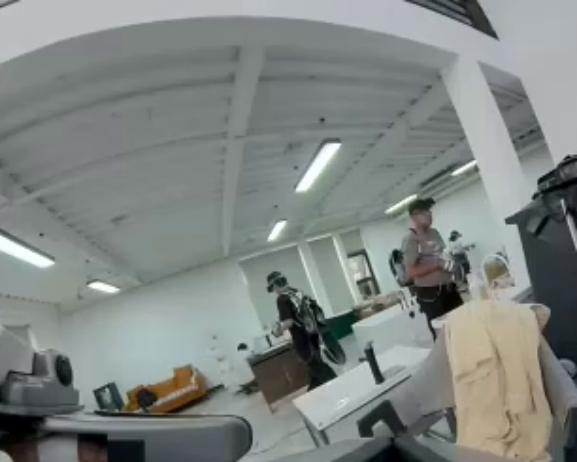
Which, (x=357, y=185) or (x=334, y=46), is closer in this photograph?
(x=334, y=46)

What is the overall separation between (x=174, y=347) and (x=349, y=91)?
17.813 ft

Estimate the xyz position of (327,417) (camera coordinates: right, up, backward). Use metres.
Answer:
(0.110, -0.732, -0.983)

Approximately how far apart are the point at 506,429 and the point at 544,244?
1095 millimetres

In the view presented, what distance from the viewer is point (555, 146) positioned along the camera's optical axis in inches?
71.32

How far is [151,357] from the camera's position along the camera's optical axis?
5.491 metres

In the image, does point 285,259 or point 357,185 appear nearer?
point 357,185

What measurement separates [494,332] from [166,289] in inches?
244.20

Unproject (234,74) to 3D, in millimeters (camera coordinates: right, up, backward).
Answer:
(-421, 1092, -2065)

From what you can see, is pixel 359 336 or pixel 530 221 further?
pixel 359 336

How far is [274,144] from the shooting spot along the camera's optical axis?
123.60 inches

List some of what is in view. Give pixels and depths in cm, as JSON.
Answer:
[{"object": "pale yellow garment", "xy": [502, 376], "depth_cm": 45.9}]

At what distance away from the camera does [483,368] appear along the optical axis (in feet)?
1.613

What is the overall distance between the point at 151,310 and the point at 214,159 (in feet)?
13.094

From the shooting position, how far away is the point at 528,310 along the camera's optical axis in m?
0.443

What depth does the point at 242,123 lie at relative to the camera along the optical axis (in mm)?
2357

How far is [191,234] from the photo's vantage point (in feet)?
15.857

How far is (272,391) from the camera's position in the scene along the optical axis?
135.14 inches
